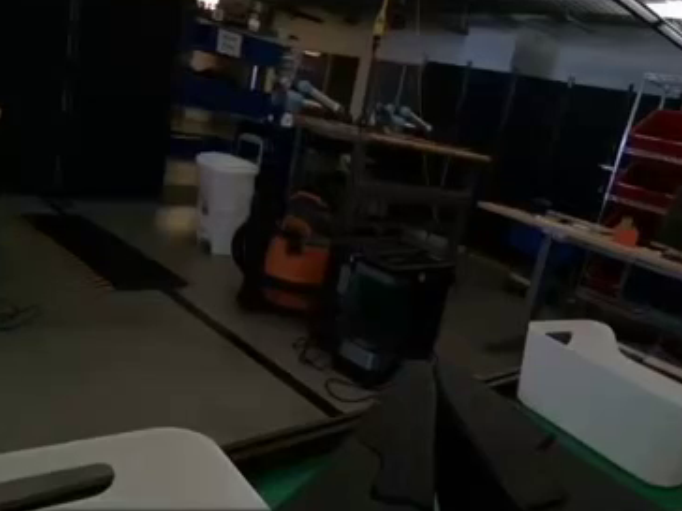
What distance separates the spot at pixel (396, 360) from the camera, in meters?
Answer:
2.595m.
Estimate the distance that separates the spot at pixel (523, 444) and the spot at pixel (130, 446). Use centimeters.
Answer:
27.6cm.
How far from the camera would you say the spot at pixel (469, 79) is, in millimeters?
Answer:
4602mm.
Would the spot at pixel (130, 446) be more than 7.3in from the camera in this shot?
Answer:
Yes.
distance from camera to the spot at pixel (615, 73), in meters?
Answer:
4.023m.
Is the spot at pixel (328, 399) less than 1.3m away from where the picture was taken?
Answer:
No.
